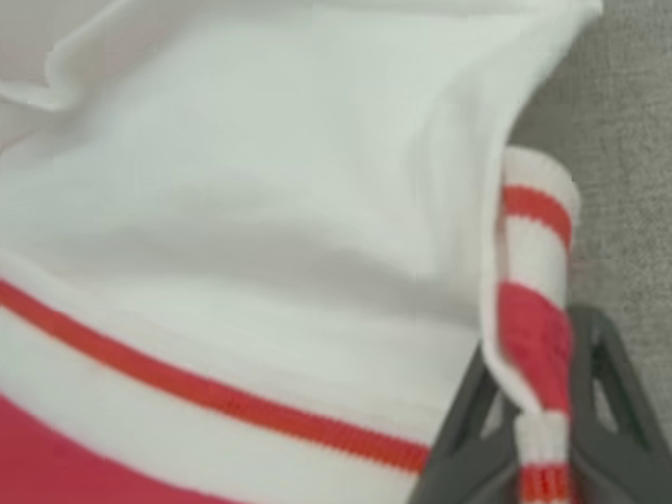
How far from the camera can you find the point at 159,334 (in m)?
0.135

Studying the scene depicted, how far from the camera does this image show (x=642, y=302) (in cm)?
12.3

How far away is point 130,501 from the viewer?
0.409ft

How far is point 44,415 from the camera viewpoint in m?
0.137

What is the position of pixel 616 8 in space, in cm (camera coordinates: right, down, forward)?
(6.2, -5.5, 17.2)

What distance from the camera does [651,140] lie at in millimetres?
144

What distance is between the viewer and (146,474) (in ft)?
0.413

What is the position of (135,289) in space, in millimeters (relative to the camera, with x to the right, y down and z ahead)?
(-32, 6, 142)

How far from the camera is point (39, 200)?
153 mm

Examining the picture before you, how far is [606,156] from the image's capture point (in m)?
0.144

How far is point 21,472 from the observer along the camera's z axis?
0.134 m
